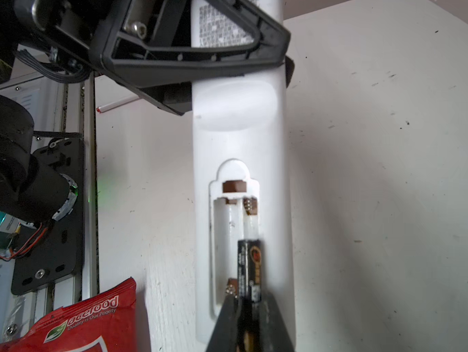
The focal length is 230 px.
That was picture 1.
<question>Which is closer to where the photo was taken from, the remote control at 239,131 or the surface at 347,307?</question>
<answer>remote control at 239,131</answer>
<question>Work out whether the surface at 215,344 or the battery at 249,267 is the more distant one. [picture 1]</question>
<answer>battery at 249,267</answer>
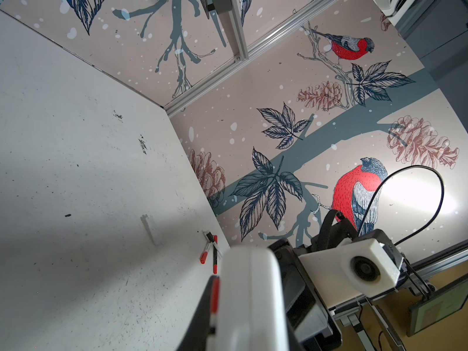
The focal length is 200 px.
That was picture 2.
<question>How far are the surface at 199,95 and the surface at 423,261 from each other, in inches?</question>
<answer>42</answer>
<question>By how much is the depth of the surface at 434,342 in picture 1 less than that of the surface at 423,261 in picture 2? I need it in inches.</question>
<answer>20</answer>
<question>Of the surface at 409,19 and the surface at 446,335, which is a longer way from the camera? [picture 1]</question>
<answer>surface at 409,19</answer>
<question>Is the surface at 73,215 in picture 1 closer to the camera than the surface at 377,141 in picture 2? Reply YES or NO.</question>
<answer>YES</answer>
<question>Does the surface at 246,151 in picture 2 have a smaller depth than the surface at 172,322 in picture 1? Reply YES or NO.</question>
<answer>NO</answer>
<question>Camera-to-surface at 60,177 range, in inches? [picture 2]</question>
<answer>12</answer>
